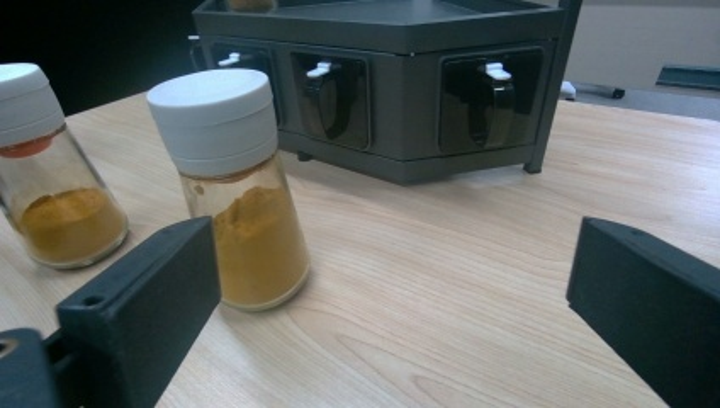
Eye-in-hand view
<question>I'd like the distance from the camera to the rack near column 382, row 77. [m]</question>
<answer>about 0.302 m</answer>
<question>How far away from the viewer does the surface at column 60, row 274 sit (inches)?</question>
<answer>about 11.7 in</answer>
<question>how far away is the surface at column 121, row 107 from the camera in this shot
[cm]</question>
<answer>about 65.2 cm</answer>
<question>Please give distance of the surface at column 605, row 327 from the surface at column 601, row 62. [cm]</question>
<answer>about 153.4 cm</answer>
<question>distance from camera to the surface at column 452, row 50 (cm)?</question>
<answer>about 27.8 cm</answer>
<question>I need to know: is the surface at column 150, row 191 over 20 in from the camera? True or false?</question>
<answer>false</answer>
